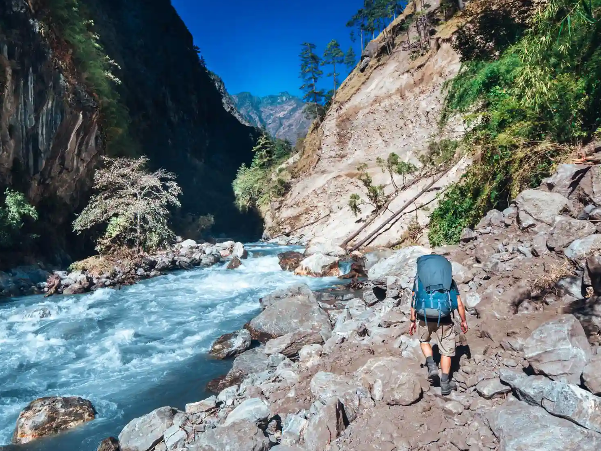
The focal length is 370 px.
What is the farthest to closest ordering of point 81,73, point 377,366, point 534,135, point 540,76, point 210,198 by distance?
point 210,198, point 81,73, point 534,135, point 540,76, point 377,366

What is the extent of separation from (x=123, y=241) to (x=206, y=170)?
28.3m

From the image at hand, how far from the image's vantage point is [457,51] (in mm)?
21466

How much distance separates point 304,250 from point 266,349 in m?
11.9

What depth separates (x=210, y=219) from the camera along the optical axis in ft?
94.4

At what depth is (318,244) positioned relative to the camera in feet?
59.9

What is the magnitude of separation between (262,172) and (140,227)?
60.5 ft

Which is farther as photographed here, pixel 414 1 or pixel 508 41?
pixel 414 1

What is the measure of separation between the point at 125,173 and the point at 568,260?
19.7 metres

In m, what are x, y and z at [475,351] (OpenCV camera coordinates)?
(2.04, 1.48, 4.51)

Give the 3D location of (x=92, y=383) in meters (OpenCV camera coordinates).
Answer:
(-4.04, 3.05, 7.01)

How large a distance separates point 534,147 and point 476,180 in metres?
1.93

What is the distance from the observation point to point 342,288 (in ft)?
40.1

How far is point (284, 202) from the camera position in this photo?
31.7 metres

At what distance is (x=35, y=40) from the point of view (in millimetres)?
14861

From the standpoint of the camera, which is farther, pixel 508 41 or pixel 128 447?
pixel 508 41

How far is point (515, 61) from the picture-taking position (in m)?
11.8

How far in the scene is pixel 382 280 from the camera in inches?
376

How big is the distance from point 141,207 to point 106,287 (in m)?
5.34

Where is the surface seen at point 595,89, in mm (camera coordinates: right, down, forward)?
(5776, -2673, 7572)

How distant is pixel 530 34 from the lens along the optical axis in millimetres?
4687

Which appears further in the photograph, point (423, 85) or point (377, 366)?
point (423, 85)

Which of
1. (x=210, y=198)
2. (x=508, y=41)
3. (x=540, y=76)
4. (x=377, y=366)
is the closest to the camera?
(x=377, y=366)
